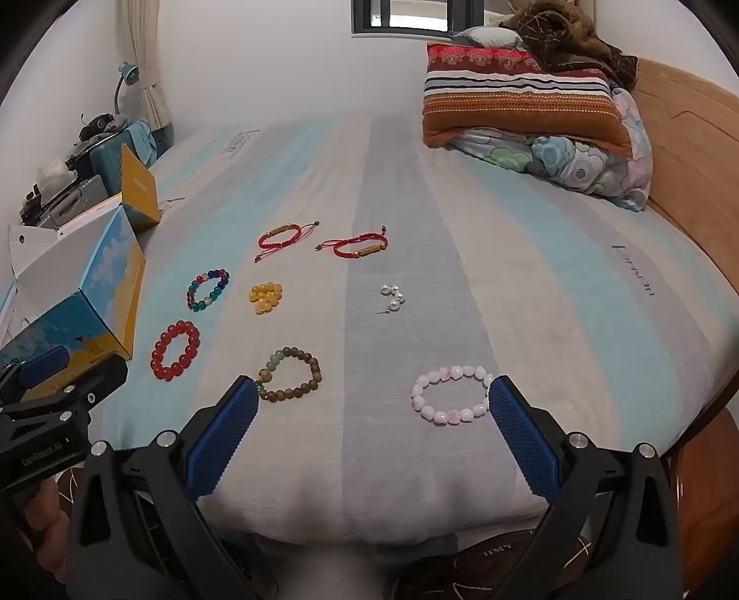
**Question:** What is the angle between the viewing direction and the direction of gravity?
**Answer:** about 45°

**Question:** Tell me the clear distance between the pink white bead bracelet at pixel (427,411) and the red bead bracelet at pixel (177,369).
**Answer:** about 0.226m

